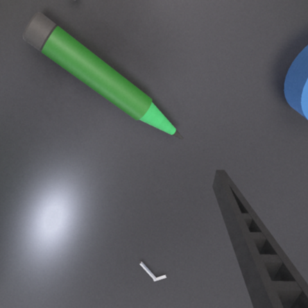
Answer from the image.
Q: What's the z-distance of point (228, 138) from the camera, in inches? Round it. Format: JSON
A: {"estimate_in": 7}
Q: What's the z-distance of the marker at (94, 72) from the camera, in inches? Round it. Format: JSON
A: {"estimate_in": 5}
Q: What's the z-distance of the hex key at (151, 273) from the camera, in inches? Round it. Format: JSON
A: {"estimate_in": 11}
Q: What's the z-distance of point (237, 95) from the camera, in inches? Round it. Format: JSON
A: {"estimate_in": 7}
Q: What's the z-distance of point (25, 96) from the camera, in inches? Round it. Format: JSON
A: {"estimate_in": 6}
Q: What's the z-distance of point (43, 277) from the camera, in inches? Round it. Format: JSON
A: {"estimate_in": 10}
